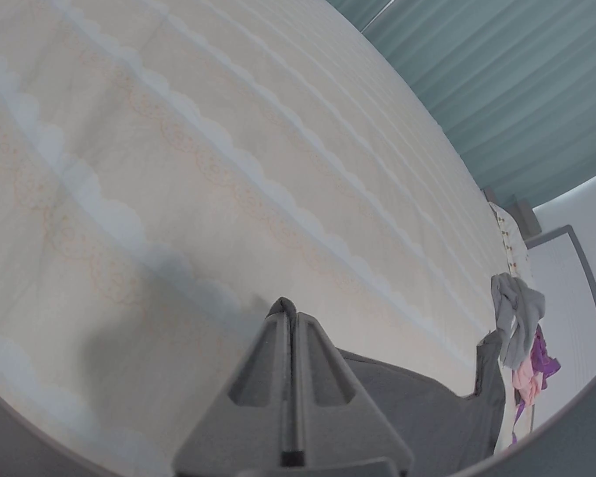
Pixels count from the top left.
Report the depth value at pixel (435, 315). Reply in plain English. Answer: 236 mm or so.
delta depth pixel (368, 248) vs pixel (256, 137)? Reply in plain English. Answer: About 41 mm.
Which is further into the scene, pixel (430, 129) or pixel (277, 184)? Reply in plain English. Answer: Looks like pixel (430, 129).
Is pixel (257, 230) farther from the camera than pixel (177, 394), or is it the other way around? Reply in plain English. Answer: Pixel (257, 230) lies farther out.
Could you work out the distance between pixel (277, 184) and pixel (430, 129)? Reply in plain English. Answer: approx 710 mm
Compute the norm of the vector from pixel (368, 248) to pixel (177, 394). Reply in plain English. Answer: Close to 168 mm.
